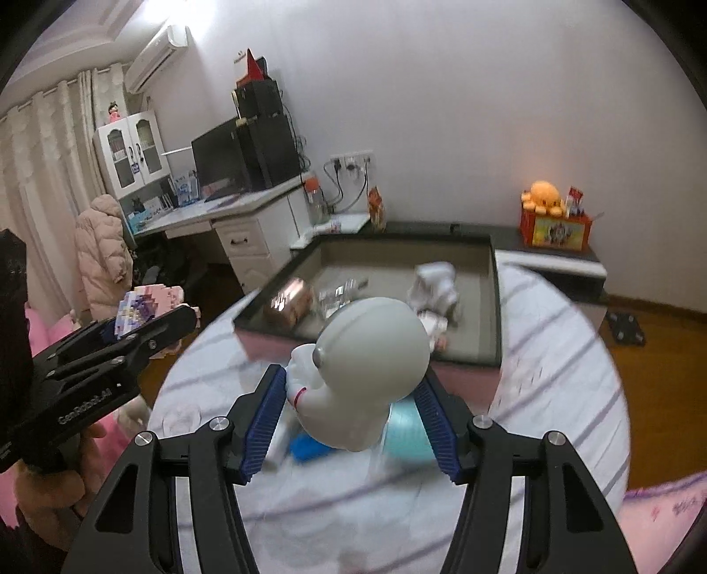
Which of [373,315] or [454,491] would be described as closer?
[373,315]

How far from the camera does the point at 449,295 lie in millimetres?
291

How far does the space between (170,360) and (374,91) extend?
1.93m

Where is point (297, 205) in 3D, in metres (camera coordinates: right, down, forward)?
(-0.266, -0.503, 1.331)

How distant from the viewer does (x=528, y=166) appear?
3.097ft

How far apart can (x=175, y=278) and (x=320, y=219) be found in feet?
3.70

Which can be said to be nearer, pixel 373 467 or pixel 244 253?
pixel 373 467

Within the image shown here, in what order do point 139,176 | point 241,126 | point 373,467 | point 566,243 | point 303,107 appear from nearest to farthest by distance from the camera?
point 373,467
point 566,243
point 241,126
point 303,107
point 139,176

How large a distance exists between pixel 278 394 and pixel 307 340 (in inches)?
5.81

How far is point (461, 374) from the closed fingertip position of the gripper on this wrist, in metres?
0.12

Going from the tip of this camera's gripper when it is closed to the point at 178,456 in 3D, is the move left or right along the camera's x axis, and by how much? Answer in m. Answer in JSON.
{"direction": "left", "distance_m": 0.052}

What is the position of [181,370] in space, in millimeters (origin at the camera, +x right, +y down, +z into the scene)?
(-231, 94, 318)

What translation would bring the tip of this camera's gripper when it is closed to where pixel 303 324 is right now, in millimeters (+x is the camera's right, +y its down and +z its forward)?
(-59, -8, 218)

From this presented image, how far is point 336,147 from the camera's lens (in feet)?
4.19

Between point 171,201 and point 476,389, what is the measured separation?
271.1 cm

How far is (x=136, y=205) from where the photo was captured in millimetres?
1704

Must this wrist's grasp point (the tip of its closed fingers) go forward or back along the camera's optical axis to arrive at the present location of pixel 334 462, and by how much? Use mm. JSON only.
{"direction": "forward", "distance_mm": 71}

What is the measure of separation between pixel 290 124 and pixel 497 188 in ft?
3.73

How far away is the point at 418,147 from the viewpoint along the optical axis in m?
1.12

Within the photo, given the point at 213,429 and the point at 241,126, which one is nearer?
the point at 213,429

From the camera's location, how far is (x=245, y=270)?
1318 mm

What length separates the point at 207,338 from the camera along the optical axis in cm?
36.7

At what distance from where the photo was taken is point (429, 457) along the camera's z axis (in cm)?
16.5

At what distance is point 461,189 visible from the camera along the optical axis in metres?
1.17

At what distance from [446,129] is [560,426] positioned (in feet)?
4.17

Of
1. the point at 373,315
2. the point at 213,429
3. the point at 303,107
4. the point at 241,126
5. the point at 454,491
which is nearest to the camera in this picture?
the point at 213,429

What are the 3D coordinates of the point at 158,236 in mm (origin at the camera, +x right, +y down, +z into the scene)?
(-1379, -486, 1585)
